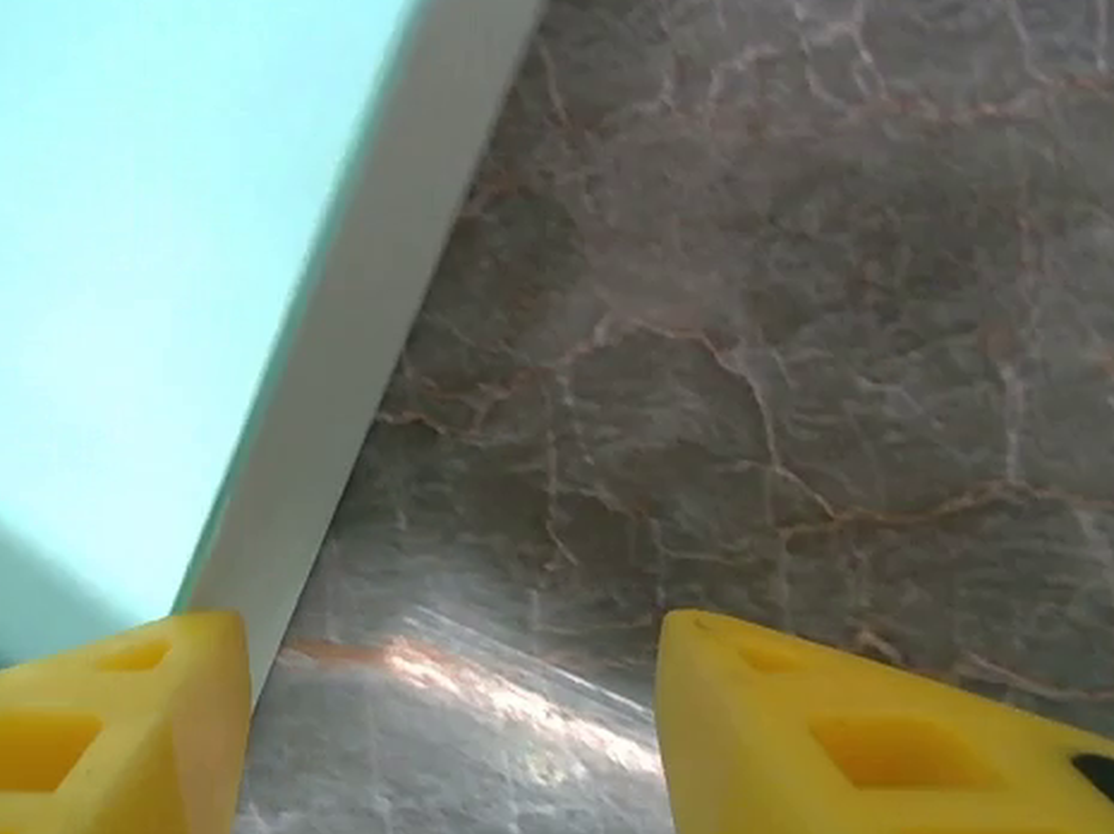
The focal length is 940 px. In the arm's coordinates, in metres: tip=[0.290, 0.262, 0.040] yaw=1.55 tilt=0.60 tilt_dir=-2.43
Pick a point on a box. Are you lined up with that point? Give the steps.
Box: at (97, 56)
Going straight down, the gripper lands at: (534, 583)
Offset right in the picture ≈ -0.057 m
Offset up in the picture ≈ 0.068 m
Picture right, in the arm's axes = (cos(yaw), sin(yaw)) = (cos(1.55), sin(1.55)) = (0.021, 1.000)
Picture up, in the arm's axes = (-sin(yaw), cos(yaw)) = (-1.000, 0.021)
Move = offset right × picture right + offset up × picture up = -0.057 × (0.021, 1.000) + 0.068 × (-1.000, 0.021) = (-0.069, -0.056) m
Goal = tip + move = (0.290, 0.262) + (-0.069, -0.056) = (0.221, 0.206) m
Length of the move = √((-0.069)² + (-0.056)²) = 0.089 m
Lined up (within 0.02 m)? 0.089 ≥ 0.02, so no
